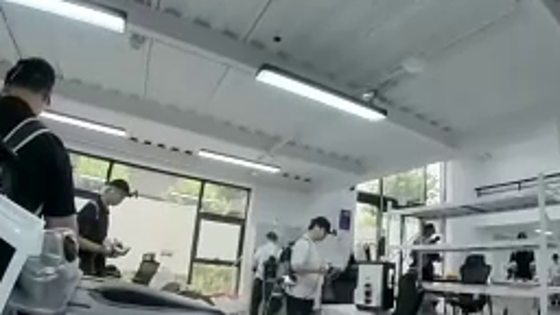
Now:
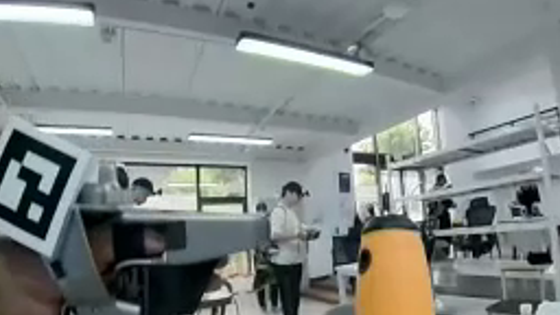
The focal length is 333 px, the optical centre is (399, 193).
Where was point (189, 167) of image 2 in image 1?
[194, 180]
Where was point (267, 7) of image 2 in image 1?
[293, 43]
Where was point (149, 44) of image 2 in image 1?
[175, 59]
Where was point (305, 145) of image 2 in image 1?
[312, 177]
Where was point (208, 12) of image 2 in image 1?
[236, 38]
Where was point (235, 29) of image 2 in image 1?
[258, 59]
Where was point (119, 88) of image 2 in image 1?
[139, 94]
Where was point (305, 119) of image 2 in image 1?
[315, 153]
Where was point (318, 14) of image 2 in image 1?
[340, 56]
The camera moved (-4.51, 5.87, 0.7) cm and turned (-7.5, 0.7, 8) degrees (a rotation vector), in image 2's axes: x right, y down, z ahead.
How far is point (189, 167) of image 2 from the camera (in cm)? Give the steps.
Match in image 1: (194, 180)
Lens distortion: too large to triangulate
Depth ≈ 520.7 cm
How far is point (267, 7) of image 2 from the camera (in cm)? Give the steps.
Match in image 1: (293, 43)
Lens distortion: too large to triangulate
Depth ≈ 240.2 cm
